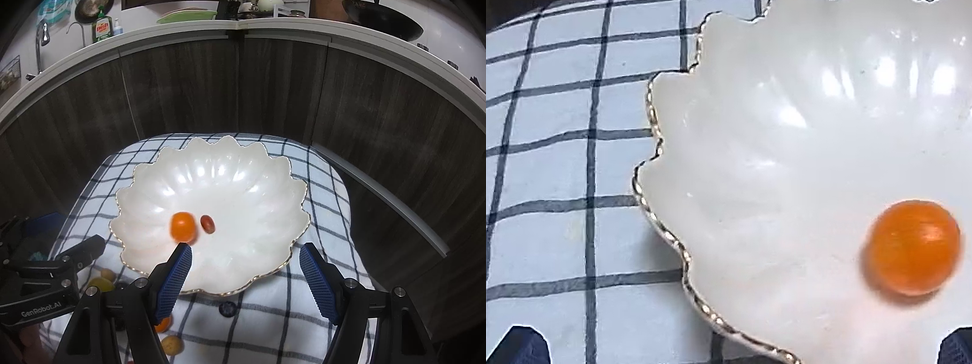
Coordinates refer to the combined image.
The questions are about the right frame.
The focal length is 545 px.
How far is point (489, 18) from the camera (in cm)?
52.4
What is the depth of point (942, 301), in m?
0.252
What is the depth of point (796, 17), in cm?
32.6
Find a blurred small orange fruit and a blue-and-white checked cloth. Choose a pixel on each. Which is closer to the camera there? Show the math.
Blurred small orange fruit: pixel (914, 250), depth ≈ 23.8 cm
Blue-and-white checked cloth: pixel (503, 195), depth ≈ 30.2 cm
Depths: 23.8 < 30.2
Answer: blurred small orange fruit
